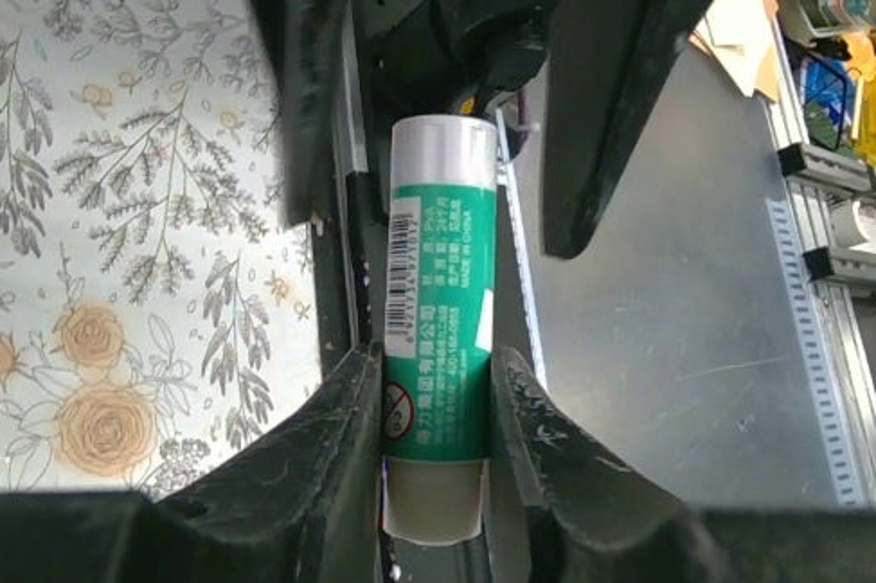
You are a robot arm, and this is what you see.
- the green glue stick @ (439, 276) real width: 1.9cm
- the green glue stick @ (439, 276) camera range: 13.4cm
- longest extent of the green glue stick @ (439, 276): 7.4cm
